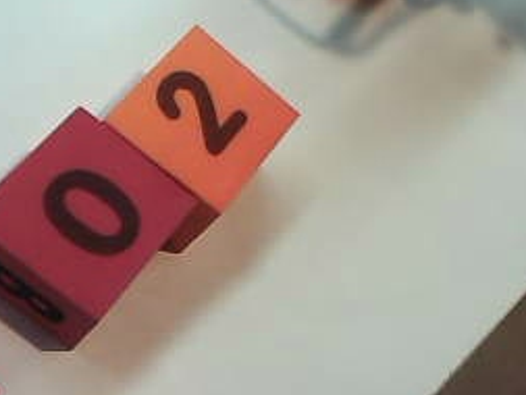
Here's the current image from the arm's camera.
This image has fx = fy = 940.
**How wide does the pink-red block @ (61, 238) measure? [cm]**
About 6.4 cm

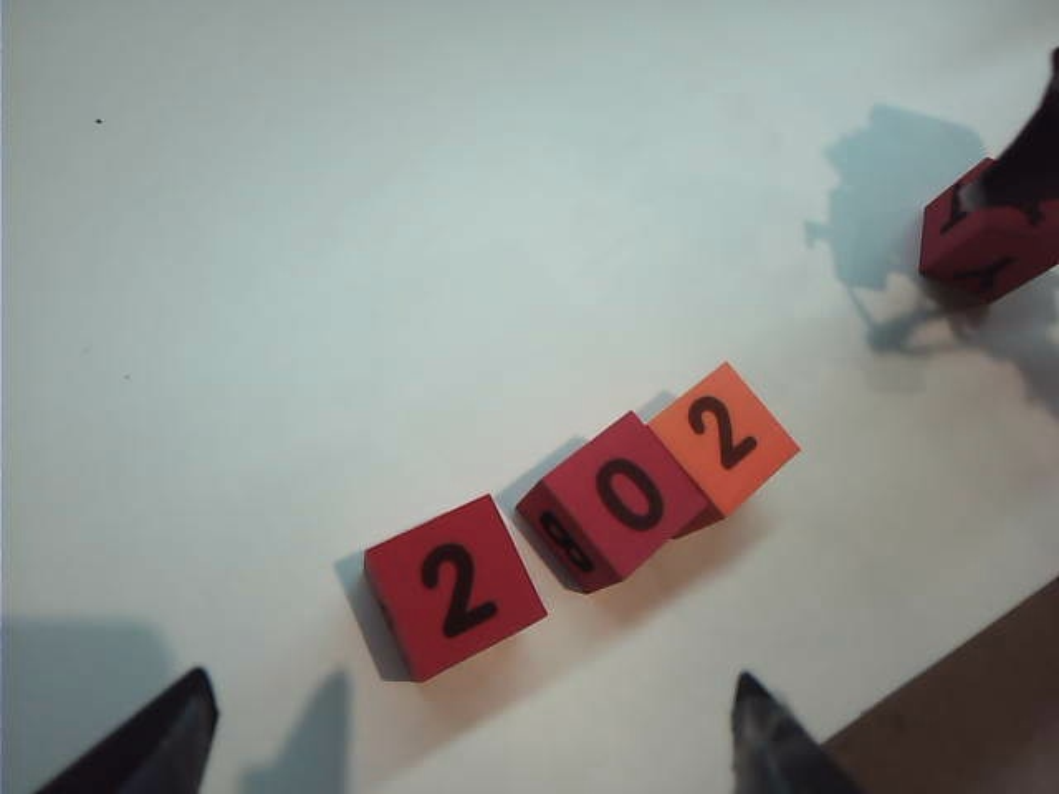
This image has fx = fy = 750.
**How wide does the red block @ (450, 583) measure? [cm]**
About 5.1 cm

